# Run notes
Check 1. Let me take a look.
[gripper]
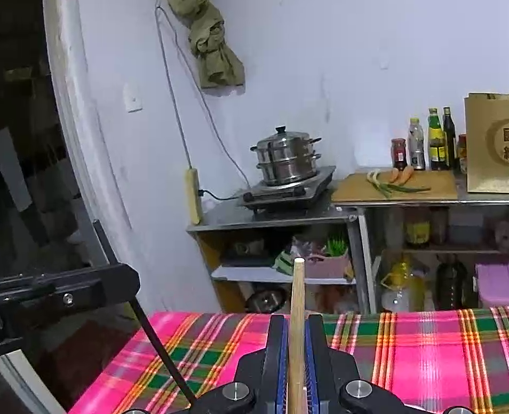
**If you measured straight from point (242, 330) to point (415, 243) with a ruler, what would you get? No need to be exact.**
1.0m.

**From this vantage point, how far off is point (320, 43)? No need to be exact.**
1.4m.

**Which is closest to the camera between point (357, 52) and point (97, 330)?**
Point (357, 52).

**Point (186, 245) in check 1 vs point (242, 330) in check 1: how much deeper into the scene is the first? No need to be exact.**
0.8m.

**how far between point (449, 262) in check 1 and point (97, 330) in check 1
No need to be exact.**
2.3m.

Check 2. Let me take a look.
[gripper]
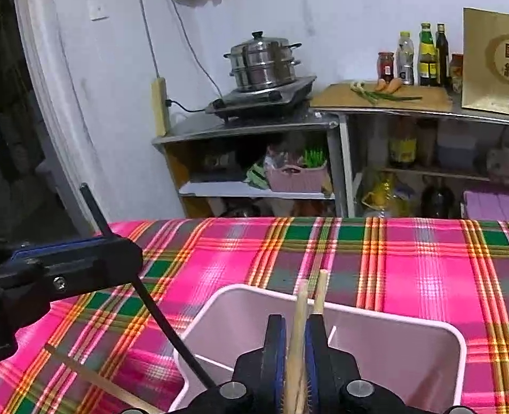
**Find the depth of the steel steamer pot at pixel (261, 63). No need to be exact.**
1.1m.

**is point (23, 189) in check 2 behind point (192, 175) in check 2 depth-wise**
Yes.

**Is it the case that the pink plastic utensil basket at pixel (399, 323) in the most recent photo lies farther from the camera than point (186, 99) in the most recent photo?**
No.

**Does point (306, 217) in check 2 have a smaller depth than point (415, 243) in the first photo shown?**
Yes.

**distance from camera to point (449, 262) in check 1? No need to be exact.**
1.3m.

